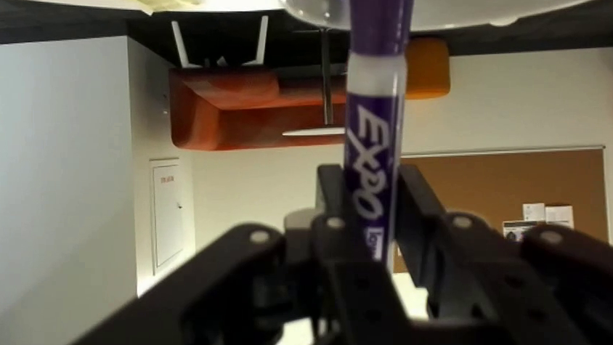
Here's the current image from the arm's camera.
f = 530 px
> Checking: how far is pixel <67, 285> from my camera right now? Tell me briefly.
By my estimate, pixel <67, 285> is 10.9 ft from the camera.
> Can you measure pixel <579, 157> to the marker at <378, 125>? Use a full sentence.
A straight line from pixel <579, 157> to the marker at <378, 125> would be 16.0 ft long.
> how far is pixel <600, 78> from pixel <221, 62> in real life
Tell me briefly.
distance from pixel <221, 62> to pixel <600, 78> is roughly 10.1 ft
> What's the range from the camera to pixel <221, 62>? Tell me briefly.
Pixel <221, 62> has a depth from the camera of 12.4 ft.
> How much distance lies between pixel <550, 131> and pixel <492, 137>, point to point? Tell me briefly.
The distance of pixel <550, 131> from pixel <492, 137> is about 1.5 ft.
> Under 0.73 ft from the camera, the marker at <378, 125>?
Yes.
> Say whether pixel <550, 131> is located less than 20 ft from the camera that shot this.
Yes.
> Estimate how far from the lens pixel <600, 78> is. Use a full sentence.
From the viewpoint of this photo, pixel <600, 78> is 14.7 ft away.
